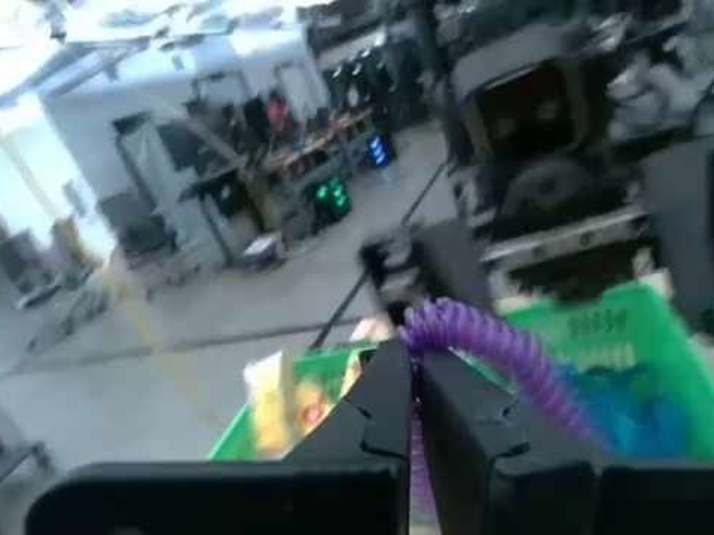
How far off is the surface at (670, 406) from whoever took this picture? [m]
Somewhere near 0.233 meters.

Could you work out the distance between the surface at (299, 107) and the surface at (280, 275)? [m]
I get 2.388 meters.

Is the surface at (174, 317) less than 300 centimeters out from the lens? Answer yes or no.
No.

